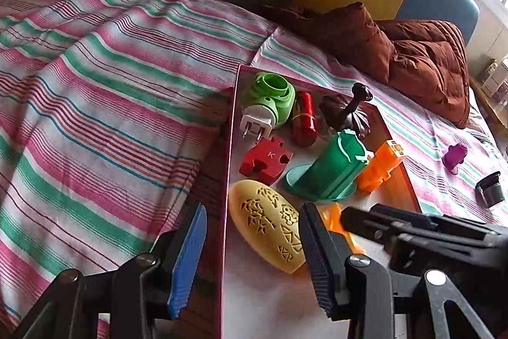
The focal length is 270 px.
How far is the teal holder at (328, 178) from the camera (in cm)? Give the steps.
True span ≈ 6.8 cm
Edge pixels: (301, 197), (365, 147)
Span in the image = √((365 - 301)² + (197 - 147)²) = 81 px
Distance = focal length × true span / span in the image = 270 × 6.8 / 81 = 22.7 cm
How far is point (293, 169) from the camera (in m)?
0.231
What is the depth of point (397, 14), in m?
0.819
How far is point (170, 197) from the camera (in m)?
0.181
